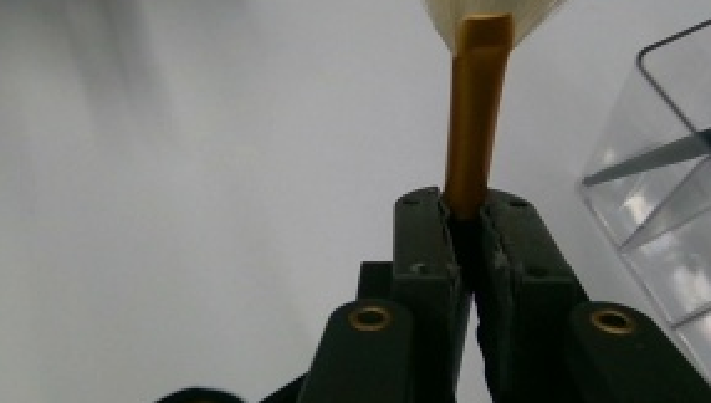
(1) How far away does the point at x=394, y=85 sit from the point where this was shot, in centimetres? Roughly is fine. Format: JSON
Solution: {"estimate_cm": 30}
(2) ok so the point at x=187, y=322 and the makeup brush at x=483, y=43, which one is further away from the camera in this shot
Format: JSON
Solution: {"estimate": "point at x=187, y=322"}
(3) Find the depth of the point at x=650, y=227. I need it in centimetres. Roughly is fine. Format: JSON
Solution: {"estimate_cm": 22}
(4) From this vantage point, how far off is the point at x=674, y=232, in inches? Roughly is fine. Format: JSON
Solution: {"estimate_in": 8}
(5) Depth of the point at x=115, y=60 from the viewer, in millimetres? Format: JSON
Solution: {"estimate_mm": 339}
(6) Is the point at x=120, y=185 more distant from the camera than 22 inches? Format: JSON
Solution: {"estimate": false}
